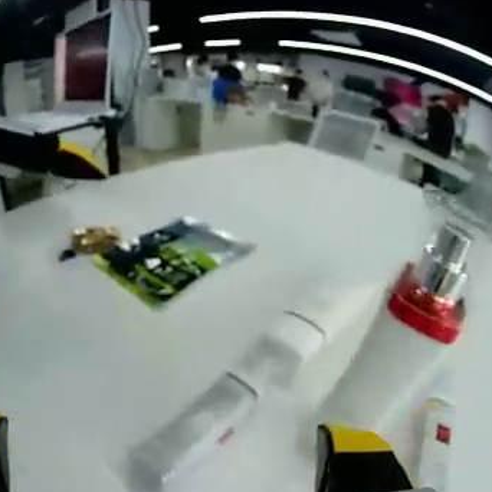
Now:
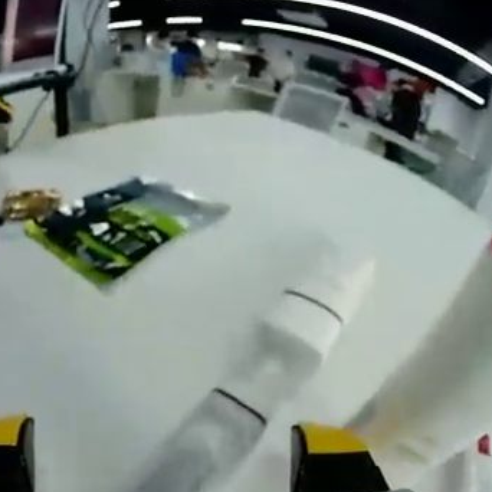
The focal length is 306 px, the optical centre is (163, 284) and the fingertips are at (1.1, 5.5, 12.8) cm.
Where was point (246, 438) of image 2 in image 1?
[243, 405]
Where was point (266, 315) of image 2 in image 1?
[268, 329]
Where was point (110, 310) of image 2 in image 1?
[159, 326]
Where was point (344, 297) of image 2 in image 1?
[331, 316]
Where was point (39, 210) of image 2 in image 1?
[103, 246]
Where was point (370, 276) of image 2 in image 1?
[364, 301]
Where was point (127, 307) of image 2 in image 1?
[173, 324]
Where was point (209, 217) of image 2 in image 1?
[238, 254]
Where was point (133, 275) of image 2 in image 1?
[178, 300]
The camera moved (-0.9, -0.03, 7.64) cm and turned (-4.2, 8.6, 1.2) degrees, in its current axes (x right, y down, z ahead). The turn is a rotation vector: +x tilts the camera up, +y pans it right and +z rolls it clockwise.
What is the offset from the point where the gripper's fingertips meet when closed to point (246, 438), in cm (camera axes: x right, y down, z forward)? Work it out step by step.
Same point in image 1: (243, 405)
Lens distortion: too large to triangulate
Estimated depth ≈ 10.1 cm
Right of the camera ≈ 3.1 cm
Down from the camera ≈ 5.8 cm
From the fingertips = (right, down, depth) - fingertips = (3.1, 5.8, 10.1) - (1.1, 5.5, 12.8) = (2.0, 0.3, -2.7) cm
Would closing now pinch that exact spot? maybe
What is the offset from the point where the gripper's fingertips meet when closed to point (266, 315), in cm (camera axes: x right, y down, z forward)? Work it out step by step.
Same point in image 1: (268, 329)
Lens distortion: small
Corrected for the turn = (268, 329) rotated by (4.2, -8.6, -1.2) degrees = (219, 303)
Disparity in x = 219 - 266 = -47 px
Pixels from centre = 219 - 163 = 56 px
Depth = (focal length * move right - pixels from centre * move ahead) / disparity = (306 * (-0.9) - 56 * 7.64) / (-47) = (-275.4 - 427.84) / (-47) = -703.24 / (-47) = 15.0 cm
Right of the camera ≈ 5.3 cm
Down from the camera ≈ 1.6 cm
From the fingertips = (right, down, depth) - fingertips = (5.3, 1.6, 15.0) - (1.1, 5.5, 12.8) = (4.2, -3.9, 2.2) cm
Would closing now pinch that exact spot? no
